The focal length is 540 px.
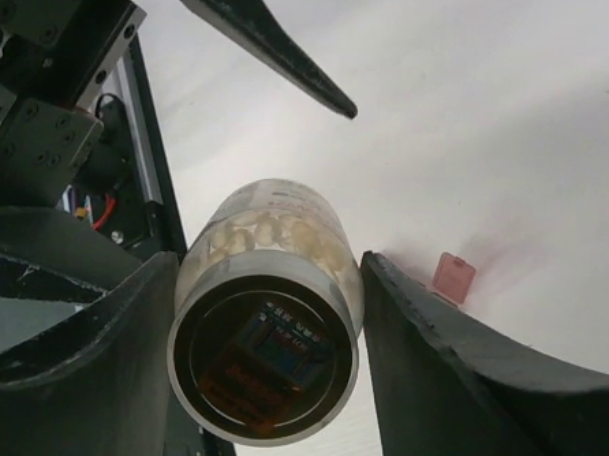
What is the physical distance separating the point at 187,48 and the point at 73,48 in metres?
0.486

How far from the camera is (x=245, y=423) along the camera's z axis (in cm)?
11.9

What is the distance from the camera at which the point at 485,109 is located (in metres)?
0.473

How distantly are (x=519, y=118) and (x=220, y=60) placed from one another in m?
0.339

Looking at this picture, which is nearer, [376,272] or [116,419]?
[116,419]

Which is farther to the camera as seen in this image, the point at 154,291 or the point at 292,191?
the point at 292,191

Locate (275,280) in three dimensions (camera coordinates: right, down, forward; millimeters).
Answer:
(-6, 11, 109)

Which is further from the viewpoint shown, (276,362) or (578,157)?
(578,157)

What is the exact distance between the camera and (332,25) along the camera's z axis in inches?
22.20

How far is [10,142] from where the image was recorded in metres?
0.166

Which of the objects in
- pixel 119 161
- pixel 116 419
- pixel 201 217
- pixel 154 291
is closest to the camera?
pixel 116 419

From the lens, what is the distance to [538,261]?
16.72 inches

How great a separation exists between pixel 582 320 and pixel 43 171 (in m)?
0.378

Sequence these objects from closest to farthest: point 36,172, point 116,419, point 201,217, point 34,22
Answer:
point 116,419 → point 34,22 → point 36,172 → point 201,217

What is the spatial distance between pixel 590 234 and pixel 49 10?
40.1 centimetres

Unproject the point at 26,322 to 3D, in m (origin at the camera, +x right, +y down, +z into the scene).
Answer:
(-0.335, 0.114, 0.628)

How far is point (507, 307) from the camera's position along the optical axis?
42.5cm

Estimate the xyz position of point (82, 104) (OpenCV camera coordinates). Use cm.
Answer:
(-8.3, -4.6, 19.4)

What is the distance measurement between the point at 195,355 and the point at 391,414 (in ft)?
0.143

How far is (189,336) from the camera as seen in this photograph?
0.112m

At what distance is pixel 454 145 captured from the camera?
475mm

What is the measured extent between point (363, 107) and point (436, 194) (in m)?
0.117

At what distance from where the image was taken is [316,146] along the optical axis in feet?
1.746
